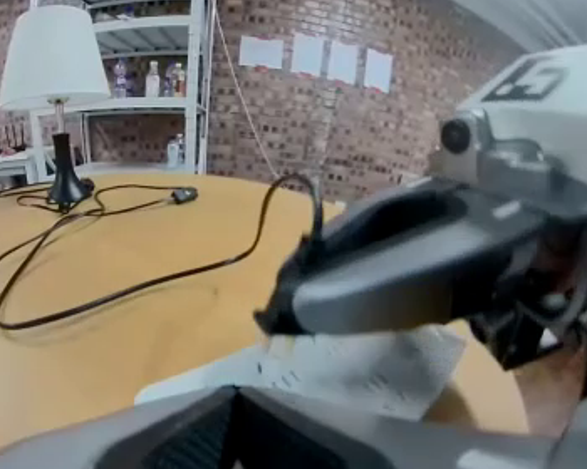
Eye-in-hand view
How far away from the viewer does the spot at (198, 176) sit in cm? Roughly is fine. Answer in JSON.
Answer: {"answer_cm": 68}
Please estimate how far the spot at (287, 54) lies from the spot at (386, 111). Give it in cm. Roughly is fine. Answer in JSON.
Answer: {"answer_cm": 79}
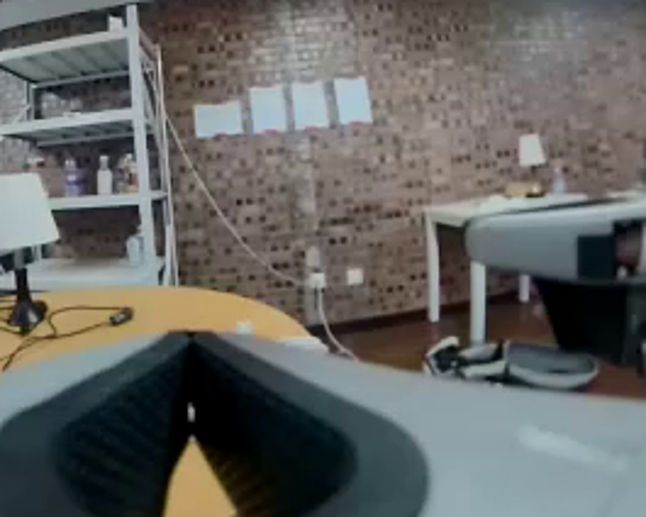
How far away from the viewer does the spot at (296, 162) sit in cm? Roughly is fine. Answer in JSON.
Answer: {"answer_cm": 207}
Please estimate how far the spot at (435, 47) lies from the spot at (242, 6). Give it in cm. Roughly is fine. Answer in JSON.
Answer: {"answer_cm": 123}
